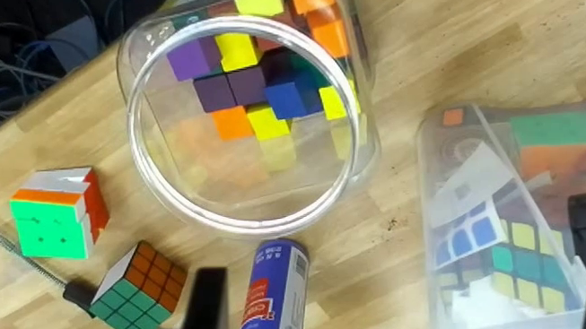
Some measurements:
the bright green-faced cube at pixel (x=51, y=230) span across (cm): 5.7
